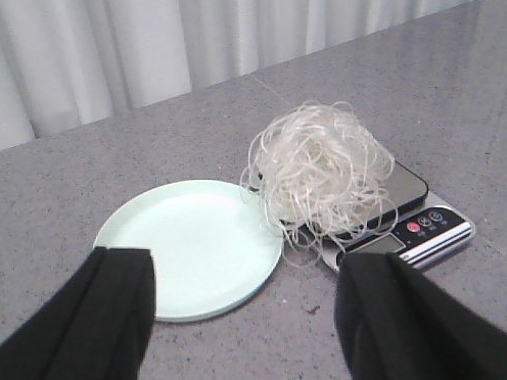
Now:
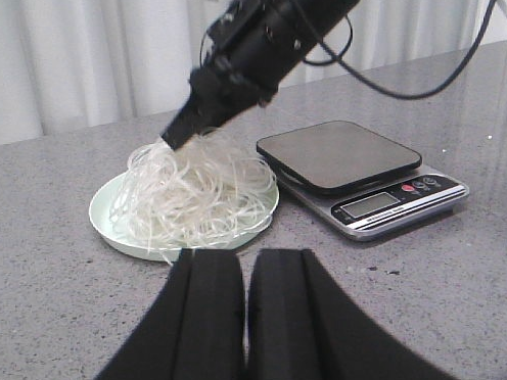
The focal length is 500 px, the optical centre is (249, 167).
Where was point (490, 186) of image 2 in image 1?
[495, 211]
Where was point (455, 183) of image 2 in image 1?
[461, 219]
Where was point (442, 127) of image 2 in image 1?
[448, 123]
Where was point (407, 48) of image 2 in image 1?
[415, 2]
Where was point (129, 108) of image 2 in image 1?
[122, 97]
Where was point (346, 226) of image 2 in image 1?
hidden
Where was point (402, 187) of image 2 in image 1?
[407, 226]
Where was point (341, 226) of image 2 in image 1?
hidden
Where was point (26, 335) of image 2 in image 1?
out of view
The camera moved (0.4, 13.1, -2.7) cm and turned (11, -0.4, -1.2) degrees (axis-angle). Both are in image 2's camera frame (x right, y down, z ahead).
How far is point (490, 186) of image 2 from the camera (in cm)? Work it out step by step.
Match in image 1: (495, 211)
Lens distortion: small
With the camera's turn undone = (495, 211) rotated by (-11, 0.4, 1.2) degrees = (507, 316)
Disparity in y = 316 − 186 = 130 px
Pixels from centre = 316 − 167 = 149 px
Depth = (focal length × move down − pixels from centre × move ahead) ÷ disparity = (500 × 13.1 − 149 × (-2.7)) ÷ 130 = (6550 − (-402.3)) ÷ 130 = 6952.3 ÷ 130 = 53.5 cm
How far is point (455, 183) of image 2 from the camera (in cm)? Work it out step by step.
Match in image 1: (461, 219)
Lens distortion: small
With the camera's turn undone = (461, 219) rotated by (-11, 0.4, 1.2) degrees = (472, 324)
Disparity in y = 324 − 183 = 141 px
Pixels from centre = 324 − 167 = 157 px
Depth = (focal length × move down − pixels from centre × move ahead) ÷ disparity = (500 × 13.1 − 157 × (-2.7)) ÷ 141 = (6550 − (-423.9)) ÷ 141 = 6973.9 ÷ 141 = 49.5 cm
